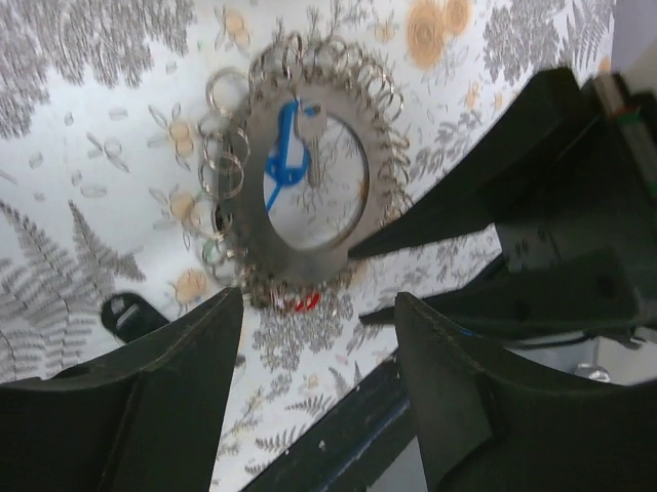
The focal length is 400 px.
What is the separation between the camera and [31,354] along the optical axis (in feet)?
0.578

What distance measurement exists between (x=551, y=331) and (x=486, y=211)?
64 mm

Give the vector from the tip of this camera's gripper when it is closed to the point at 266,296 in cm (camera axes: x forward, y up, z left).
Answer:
(9.9, -1.1, 3.2)

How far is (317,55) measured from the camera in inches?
9.20

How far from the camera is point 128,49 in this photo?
173mm

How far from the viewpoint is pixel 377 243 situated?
0.194 metres

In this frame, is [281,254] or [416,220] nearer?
[416,220]

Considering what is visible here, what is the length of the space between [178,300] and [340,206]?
0.121 metres

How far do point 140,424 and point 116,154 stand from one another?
14.7cm

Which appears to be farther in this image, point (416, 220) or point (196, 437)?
point (416, 220)

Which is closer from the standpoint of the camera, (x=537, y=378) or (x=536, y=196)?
(x=537, y=378)

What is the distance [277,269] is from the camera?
244 millimetres

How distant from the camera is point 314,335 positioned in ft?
0.940

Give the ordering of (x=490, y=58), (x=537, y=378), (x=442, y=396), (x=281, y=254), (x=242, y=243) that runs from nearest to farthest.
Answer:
1. (x=537, y=378)
2. (x=442, y=396)
3. (x=242, y=243)
4. (x=281, y=254)
5. (x=490, y=58)

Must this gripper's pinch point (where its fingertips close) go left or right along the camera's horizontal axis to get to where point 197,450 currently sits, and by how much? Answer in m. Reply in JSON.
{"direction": "left", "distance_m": 0.029}

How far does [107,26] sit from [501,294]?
0.191m

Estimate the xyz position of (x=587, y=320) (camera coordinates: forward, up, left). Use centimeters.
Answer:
(11.8, -2.1, -7.9)

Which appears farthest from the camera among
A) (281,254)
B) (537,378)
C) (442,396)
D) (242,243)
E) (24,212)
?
(281,254)

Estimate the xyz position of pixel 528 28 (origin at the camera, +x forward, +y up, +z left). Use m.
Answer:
(0.371, 0.207, -0.194)

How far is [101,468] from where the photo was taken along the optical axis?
0.060 metres

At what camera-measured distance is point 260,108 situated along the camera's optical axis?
0.217m

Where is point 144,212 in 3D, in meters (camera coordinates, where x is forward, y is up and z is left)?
(0.193, 0.018, 0.085)

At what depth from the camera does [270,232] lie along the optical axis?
0.233 meters

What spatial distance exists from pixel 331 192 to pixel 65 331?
0.167 meters

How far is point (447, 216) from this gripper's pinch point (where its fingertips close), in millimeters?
69

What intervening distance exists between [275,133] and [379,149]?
8.5 centimetres

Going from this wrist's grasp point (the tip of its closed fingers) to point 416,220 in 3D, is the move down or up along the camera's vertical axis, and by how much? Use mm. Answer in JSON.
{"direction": "up", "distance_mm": 31}
